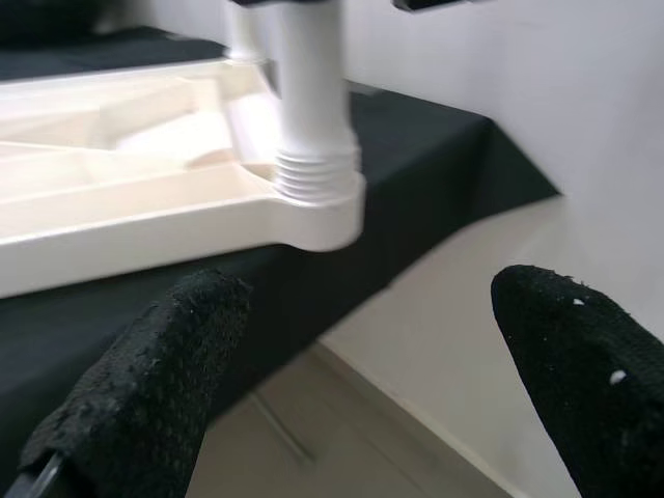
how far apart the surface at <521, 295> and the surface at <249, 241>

18.2 centimeters.

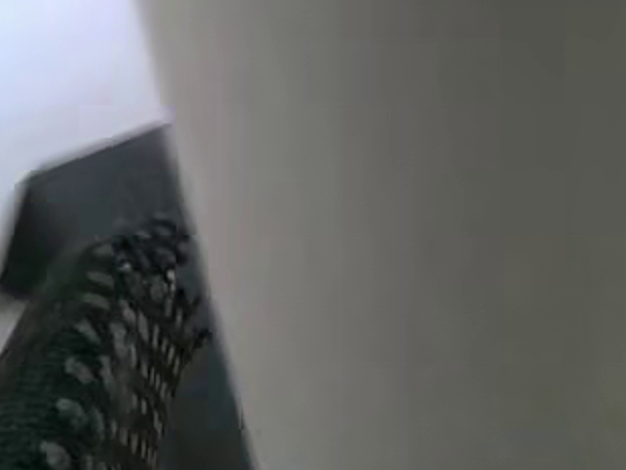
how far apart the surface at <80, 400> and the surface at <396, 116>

3.6 centimeters.

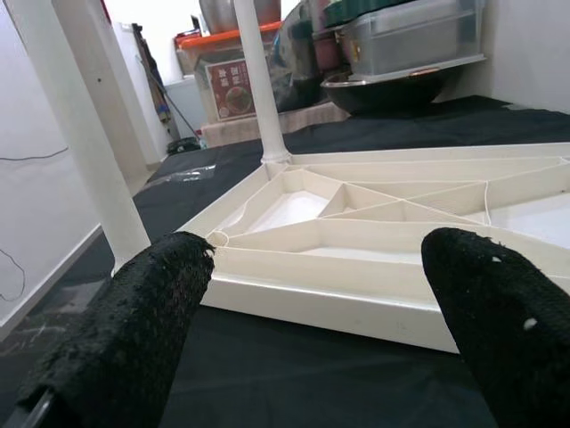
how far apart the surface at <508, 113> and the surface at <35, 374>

80.8 centimeters.

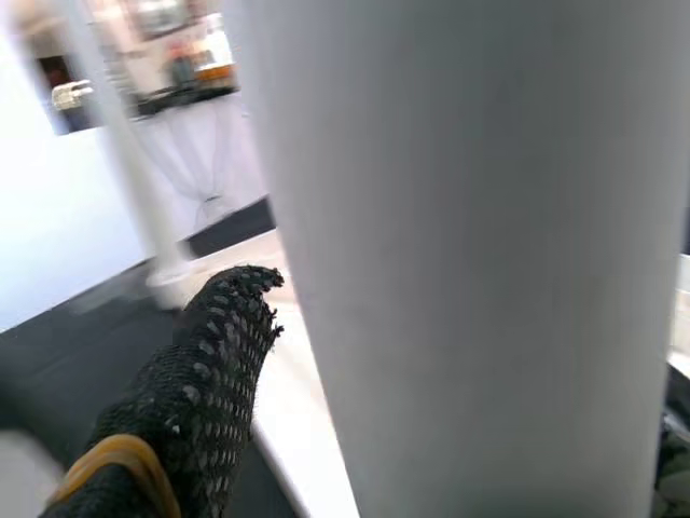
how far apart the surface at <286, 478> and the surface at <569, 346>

21.2 centimeters.

